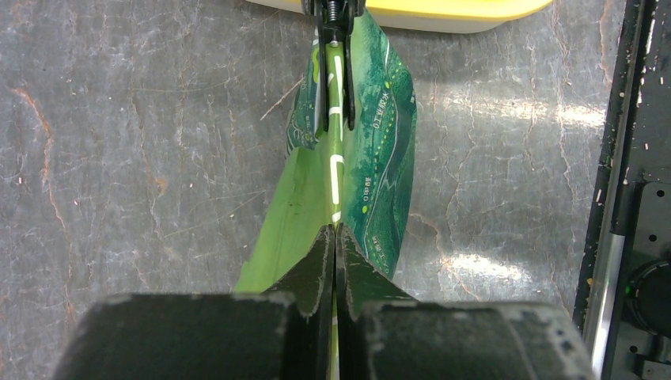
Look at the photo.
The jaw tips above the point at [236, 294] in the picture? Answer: yes
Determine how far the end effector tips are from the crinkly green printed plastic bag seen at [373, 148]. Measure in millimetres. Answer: 85 mm
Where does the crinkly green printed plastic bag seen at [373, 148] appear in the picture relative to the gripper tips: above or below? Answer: above
